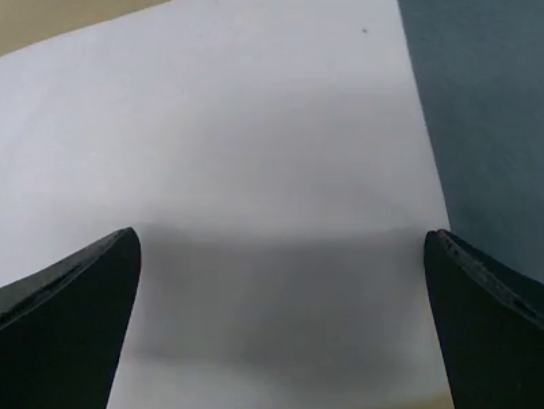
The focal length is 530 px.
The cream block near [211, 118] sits 16.0 cm from the camera.
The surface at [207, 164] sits 15.9 cm from the camera.
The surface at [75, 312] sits 11.0 cm from the camera.
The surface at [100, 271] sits 12.4 cm from the camera.
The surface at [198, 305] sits 16.0 cm from the camera.
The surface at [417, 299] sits 15.1 cm from the camera.
